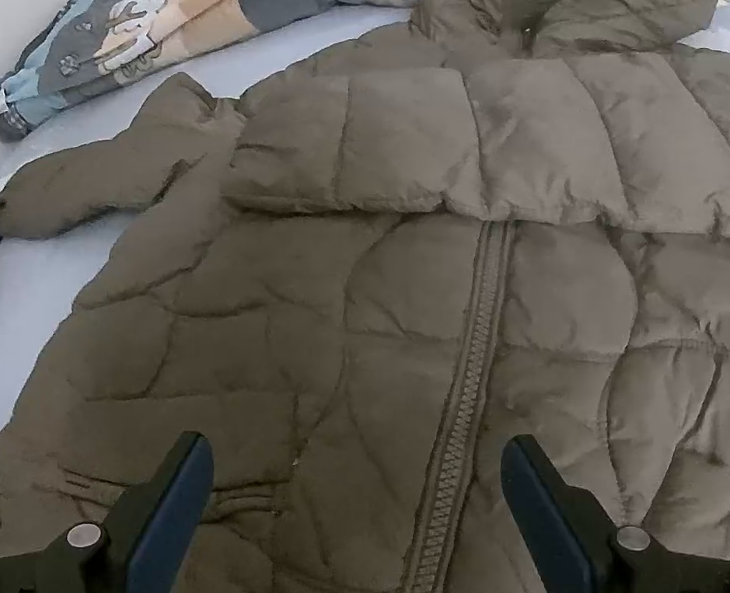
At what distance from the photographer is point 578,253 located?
0.194 m

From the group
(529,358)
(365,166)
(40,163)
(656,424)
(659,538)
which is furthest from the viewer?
(40,163)

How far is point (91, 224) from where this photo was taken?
0.402 metres

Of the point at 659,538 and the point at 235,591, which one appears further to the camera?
the point at 235,591

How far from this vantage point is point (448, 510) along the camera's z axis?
0.475ft

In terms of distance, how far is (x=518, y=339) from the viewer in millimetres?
176

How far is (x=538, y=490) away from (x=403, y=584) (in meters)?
0.073

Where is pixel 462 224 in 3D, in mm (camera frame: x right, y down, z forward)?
(47, -35, 223)

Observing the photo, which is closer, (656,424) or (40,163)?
(656,424)

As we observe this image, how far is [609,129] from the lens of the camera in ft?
0.708

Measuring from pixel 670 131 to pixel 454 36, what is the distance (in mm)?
214

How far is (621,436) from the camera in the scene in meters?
0.141

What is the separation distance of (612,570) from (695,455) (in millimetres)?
96

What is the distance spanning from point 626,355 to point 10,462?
31.3cm

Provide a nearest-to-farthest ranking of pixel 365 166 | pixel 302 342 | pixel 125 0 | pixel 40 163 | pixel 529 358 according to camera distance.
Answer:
pixel 529 358
pixel 302 342
pixel 365 166
pixel 40 163
pixel 125 0

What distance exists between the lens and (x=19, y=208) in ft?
1.493

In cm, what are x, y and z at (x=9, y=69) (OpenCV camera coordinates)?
(-76.9, -50.4, 73.8)

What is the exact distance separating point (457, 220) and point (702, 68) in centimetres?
21.1

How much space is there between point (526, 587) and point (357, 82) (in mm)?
279

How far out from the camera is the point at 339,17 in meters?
0.567

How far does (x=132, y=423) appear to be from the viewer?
0.658 ft

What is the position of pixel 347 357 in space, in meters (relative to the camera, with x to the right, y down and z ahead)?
(-0.007, 0.024, 0.191)
